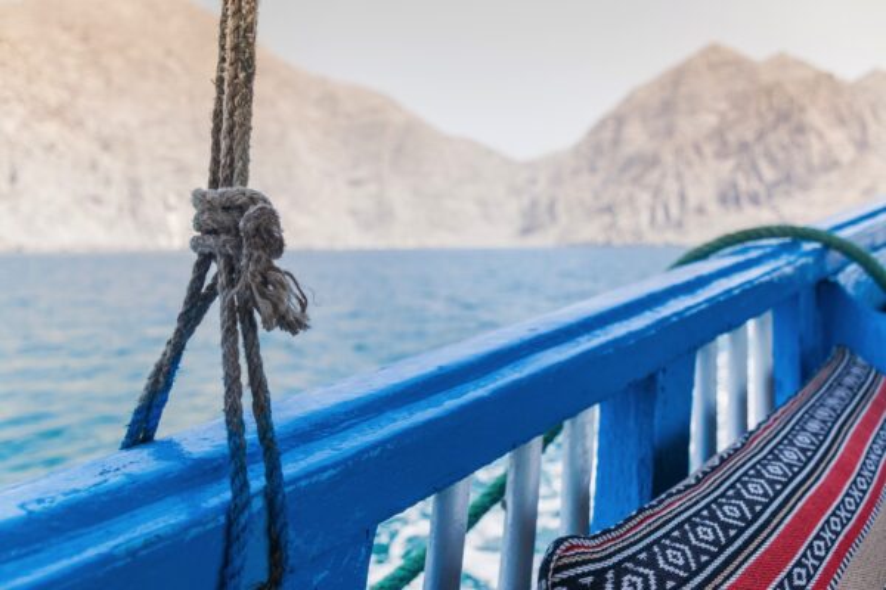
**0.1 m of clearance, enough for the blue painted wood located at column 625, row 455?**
yep

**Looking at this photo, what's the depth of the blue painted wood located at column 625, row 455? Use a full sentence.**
From where the picture was taken, the blue painted wood located at column 625, row 455 is about 1.45 m away.

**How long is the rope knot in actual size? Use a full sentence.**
The physical length of the rope knot comes to roughly 0.14 m.

